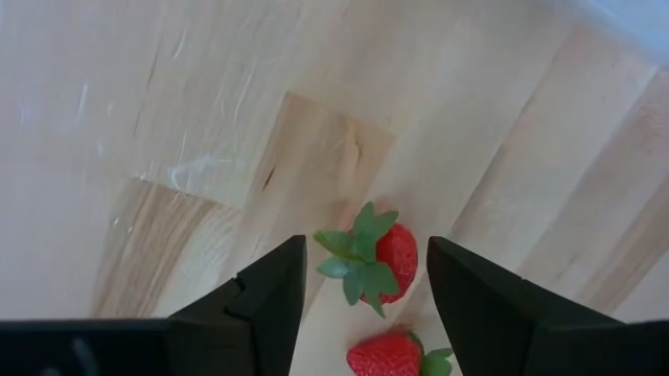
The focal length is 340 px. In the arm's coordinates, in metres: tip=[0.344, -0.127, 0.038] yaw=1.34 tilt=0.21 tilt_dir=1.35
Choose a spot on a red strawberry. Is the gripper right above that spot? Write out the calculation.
Red strawberry: at (372, 261)
Going straight down, the gripper lands at: (355, 228)
Error right in the image ~ 0.004 m
Error up in the image ~ -0.008 m
Image right, in the arm's axes = (cos(yaw), sin(yaw)) = (cos(1.34), sin(1.34)) = (0.229, 0.973)
Image up, in the arm's axes = (-sin(yaw), cos(yaw)) = (-0.973, 0.229)
Move = error right * image right + error up * image up = 0.004 * (0.229, 0.973) + (-0.008) * (-0.973, 0.229) = (0.009, 0.002) m
New position = tip + move = (0.344, -0.127) + (0.009, 0.002) = (0.353, -0.125) m
Distance to move = sqrt(0.009**2 + 0.002**2) = 0.009 m
Lined up (within 0.02 m)? 0.009 < 0.02, so yes
